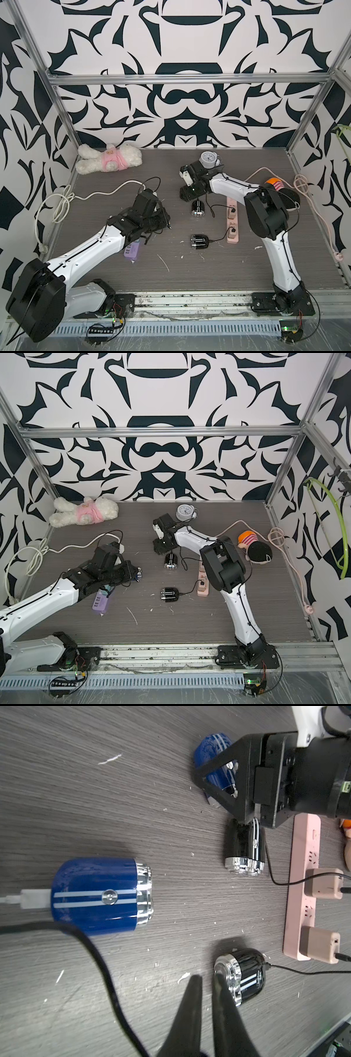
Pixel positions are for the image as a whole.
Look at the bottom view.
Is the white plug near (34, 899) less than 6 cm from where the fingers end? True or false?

False.

